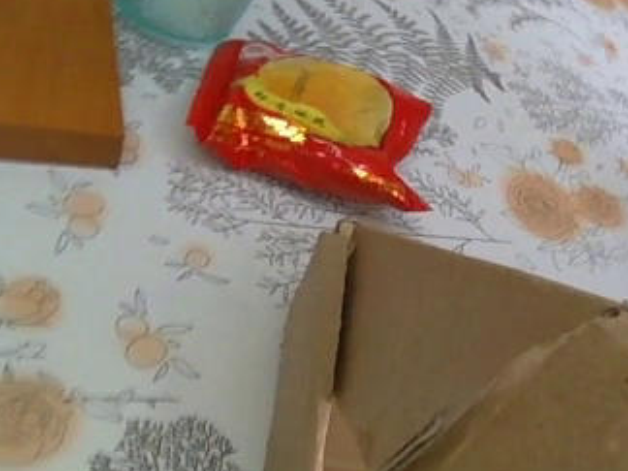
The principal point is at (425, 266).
Q1. Please state where the red snack packet is relative to the camera as three numbers (x, y, z) in m, using axes x right, y forward, z up.
A1. (-0.041, 0.301, 0.056)

